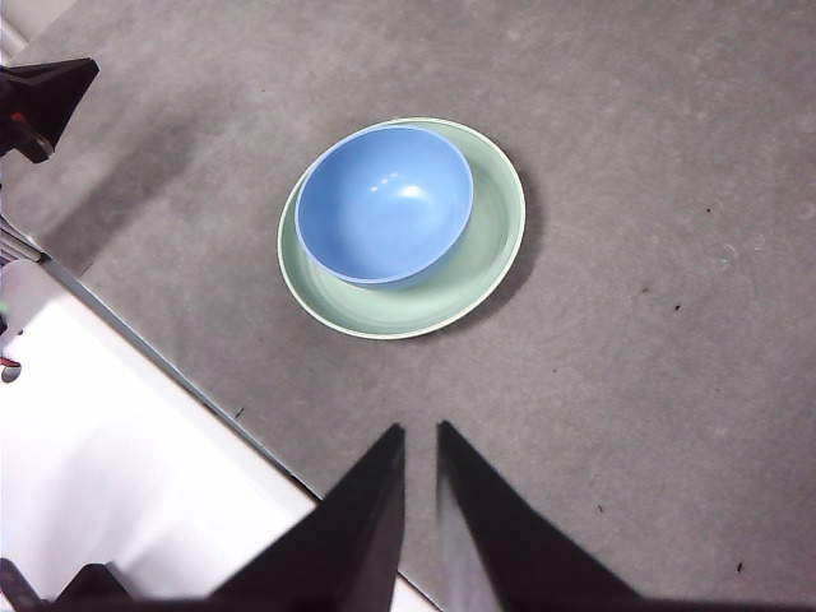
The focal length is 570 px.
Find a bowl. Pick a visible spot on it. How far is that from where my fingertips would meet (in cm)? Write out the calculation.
Where the fingertips would meet: pixel (422, 442), depth ~ 12.3 cm
Bowl: pixel (384, 203), depth ~ 46.9 cm
Forward = object depth - fingertip depth = 46.9 - 12.3 = 34.6 cm
Right of the fingertips ~ -2.9 cm
Down from the fingertips ~ -11.2 cm
Distance = sqrt(forward**2 + right**2 + down**2) = sqrt(34.6**2 + (-2.9)**2 + (-11.2)**2) = 36.5 cm
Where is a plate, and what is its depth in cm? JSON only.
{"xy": [485, 249], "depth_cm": 44.6}
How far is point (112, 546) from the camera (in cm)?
41.9
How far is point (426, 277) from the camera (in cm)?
41.4
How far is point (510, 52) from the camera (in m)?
0.529
